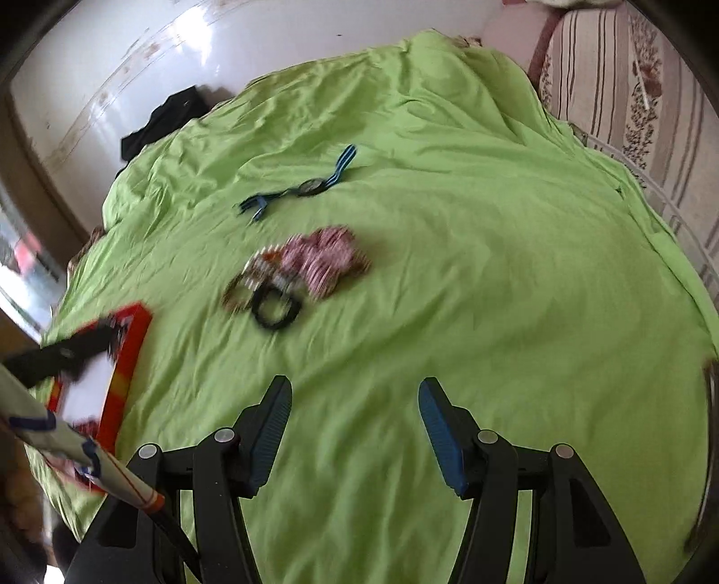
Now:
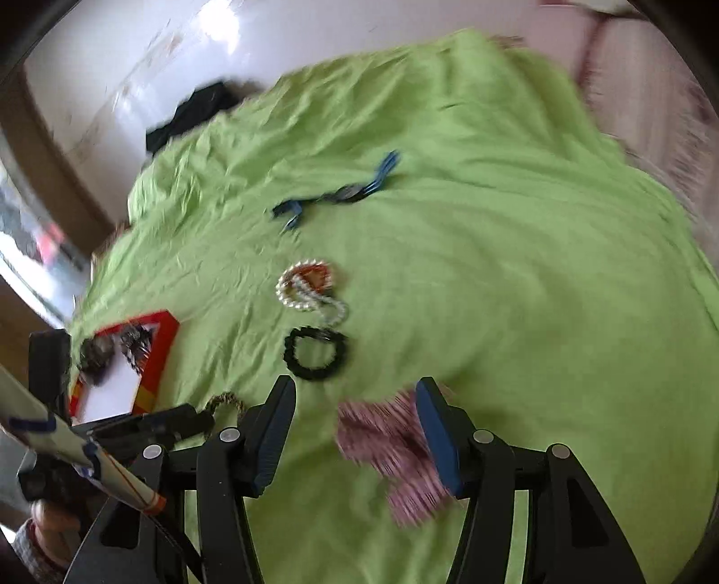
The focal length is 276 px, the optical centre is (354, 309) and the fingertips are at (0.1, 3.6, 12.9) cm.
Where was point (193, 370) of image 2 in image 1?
[165, 354]
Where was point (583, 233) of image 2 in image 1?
[534, 205]
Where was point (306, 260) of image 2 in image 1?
[270, 246]
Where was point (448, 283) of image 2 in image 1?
[401, 256]
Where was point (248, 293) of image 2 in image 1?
[217, 279]
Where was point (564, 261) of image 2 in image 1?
[515, 231]
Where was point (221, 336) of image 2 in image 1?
[191, 320]
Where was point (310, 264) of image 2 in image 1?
[274, 250]
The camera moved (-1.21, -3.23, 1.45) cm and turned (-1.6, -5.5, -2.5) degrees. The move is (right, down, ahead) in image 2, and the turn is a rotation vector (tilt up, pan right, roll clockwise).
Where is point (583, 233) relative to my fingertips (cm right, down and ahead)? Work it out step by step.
Match in image 1: (534, 205)
Lens distortion: large, but it mostly cancels out here
Corrected for the turn = (534, 205) rotated by (1.6, 5.5, 2.5) degrees = (582, 197)
Disparity in y = 197 - 233 = -36 px
Pixels from centre = 197 - 309 = -112 px
Depth = (focal length * move down - pixels from centre * move ahead) / disparity = (276 * (-3.23) - (-112) * 1.45) / (-36) = (-891.48 - (-162.4)) / (-36) = -729.08 / (-36) = 20.3 cm
Right of the camera: about 23.5 cm
Down from the camera: about -7.8 cm
From the fingertips = (right, down, depth) - fingertips = (23.5, -7.8, 20.3) - (0.1, 3.6, 12.9) = (23.4, -11.4, 7.4) cm
Between the fingers? no
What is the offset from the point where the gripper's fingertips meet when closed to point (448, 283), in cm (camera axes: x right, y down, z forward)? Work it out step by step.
Match in image 1: (401, 256)
Lens distortion: small
Corrected for the turn = (401, 256) rotated by (1.6, 5.5, 2.5) degrees = (432, 249)
Disparity in y = 249 - 283 = -34 px
Pixels from centre = 249 - 309 = -60 px
Depth = (focal length * move down - pixels from centre * move ahead) / disparity = (276 * (-3.23) - (-60) * 1.45) / (-34) = (-891.48 - (-87)) / (-34) = -804.48 / (-34) = 23.7 cm
Right of the camera: about 8.4 cm
Down from the camera: about -2.3 cm
From the fingertips = (right, down, depth) - fingertips = (8.4, -2.3, 23.7) - (0.1, 3.6, 12.9) = (8.3, -5.9, 10.8) cm
Between the fingers? no
